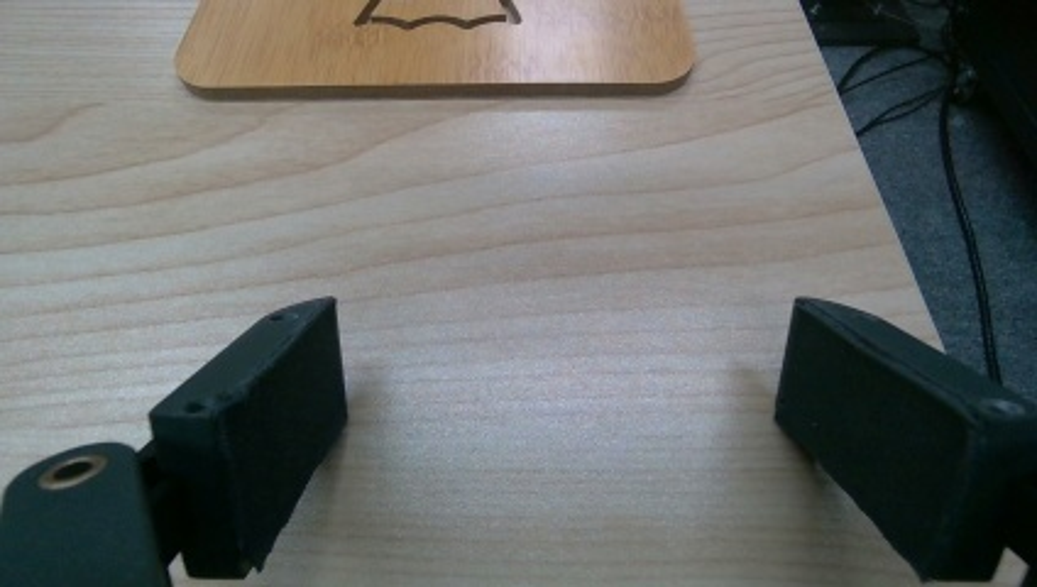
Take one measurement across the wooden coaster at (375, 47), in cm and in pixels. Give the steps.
Physical size: about 14.0 cm
Edges: (179, 47), (690, 47)
Apparent size = 690 - 179 = 511 px
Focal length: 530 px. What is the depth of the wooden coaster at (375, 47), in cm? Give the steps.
Distance = focal length * physical size / apparent size = 530 * 14.0 / 511 = 14.5 cm
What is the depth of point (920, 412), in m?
0.06
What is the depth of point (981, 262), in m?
0.90
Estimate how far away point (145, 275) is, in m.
0.12
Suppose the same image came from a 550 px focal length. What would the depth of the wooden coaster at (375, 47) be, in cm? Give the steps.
Distance = focal length * physical size / apparent size = 550 * 14.0 / 511 = 15.1 cm
